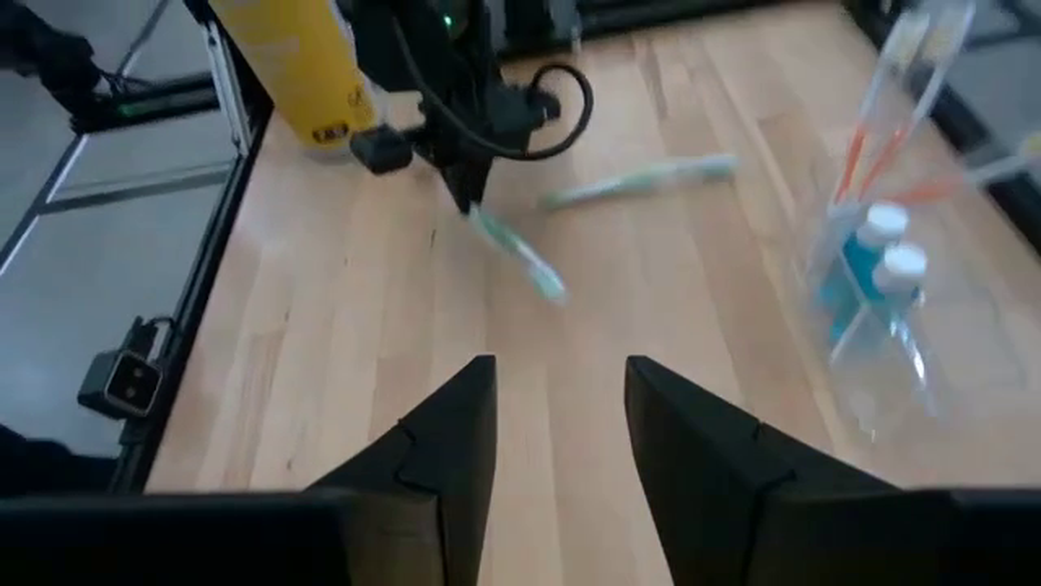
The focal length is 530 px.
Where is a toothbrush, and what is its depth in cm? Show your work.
Position in the image: (706, 168)
Edges: (544, 198), (736, 162)
Span in pixels = sqrt((736 - 544)**2 + (198 - 162)**2) = 195 px
Actual span ~ 18.4 cm
Distance = focal length * actual span / span in pixels = 530 * 18.4 / 195 = 50.0 cm
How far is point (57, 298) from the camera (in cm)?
178.3
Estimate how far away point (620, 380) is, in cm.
39.9
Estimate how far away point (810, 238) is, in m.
0.441
